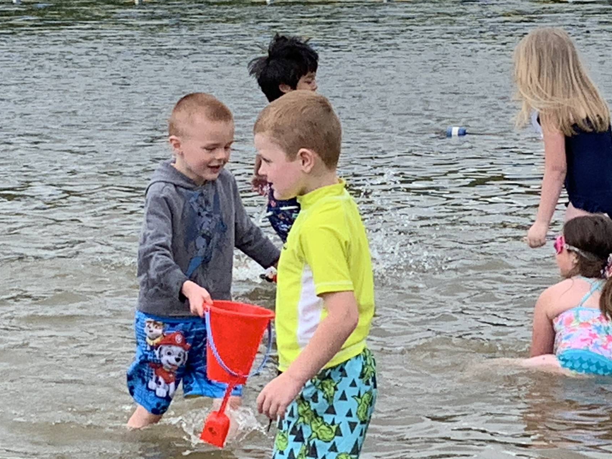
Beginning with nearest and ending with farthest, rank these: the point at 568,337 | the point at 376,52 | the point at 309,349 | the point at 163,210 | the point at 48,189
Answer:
the point at 309,349
the point at 163,210
the point at 568,337
the point at 48,189
the point at 376,52

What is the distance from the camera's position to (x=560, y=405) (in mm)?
5595

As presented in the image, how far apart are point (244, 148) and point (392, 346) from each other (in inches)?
241

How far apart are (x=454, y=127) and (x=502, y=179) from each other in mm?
2660

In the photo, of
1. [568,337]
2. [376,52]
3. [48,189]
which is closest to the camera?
[568,337]

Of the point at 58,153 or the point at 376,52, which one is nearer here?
the point at 58,153

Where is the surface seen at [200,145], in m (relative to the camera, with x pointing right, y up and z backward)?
(-0.40, 0.32, -4.77)

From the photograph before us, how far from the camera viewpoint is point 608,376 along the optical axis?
5.87m

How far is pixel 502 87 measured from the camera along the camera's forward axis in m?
16.6

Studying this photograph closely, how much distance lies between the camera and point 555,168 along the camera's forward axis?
239 inches

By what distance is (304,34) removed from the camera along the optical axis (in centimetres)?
2360

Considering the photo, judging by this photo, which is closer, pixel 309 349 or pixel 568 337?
pixel 309 349

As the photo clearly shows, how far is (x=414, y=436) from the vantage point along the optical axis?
209 inches

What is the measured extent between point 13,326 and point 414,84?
1078cm

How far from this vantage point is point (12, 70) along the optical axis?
19399mm

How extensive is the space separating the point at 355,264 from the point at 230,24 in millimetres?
22484

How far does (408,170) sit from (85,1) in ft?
70.0

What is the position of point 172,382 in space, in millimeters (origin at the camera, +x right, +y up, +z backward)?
(-525, -604, -4969)

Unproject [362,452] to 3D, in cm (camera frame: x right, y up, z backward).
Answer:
(23, -90, -513)

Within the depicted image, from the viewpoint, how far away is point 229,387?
415cm

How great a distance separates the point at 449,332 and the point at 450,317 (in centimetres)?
29

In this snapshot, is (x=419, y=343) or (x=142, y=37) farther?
(x=142, y=37)

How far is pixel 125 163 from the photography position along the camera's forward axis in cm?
1191
